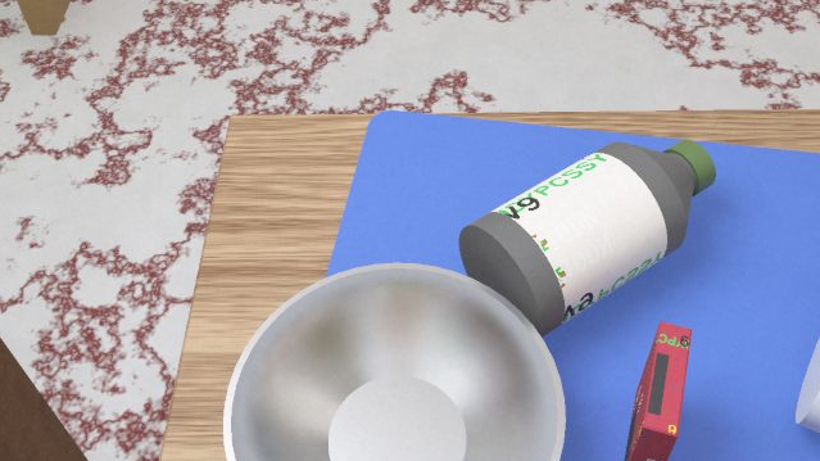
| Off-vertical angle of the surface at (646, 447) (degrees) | 0 |
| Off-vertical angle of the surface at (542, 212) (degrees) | 83 |
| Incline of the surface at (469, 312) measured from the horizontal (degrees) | 48 |
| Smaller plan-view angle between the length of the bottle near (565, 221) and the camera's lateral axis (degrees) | 34 |
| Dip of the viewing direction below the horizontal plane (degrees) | 53 |
